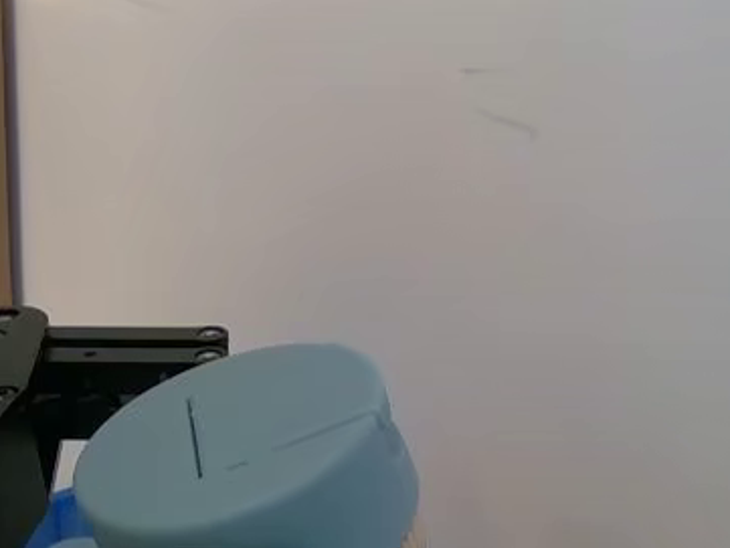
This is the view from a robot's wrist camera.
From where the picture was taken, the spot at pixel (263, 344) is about 23.0 inches away.
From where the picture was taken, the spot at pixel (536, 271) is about 16.7 inches away.
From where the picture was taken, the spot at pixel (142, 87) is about 25.3 inches away.
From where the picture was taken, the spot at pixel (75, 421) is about 6.1 inches away.
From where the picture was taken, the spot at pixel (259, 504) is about 3.8 inches away.
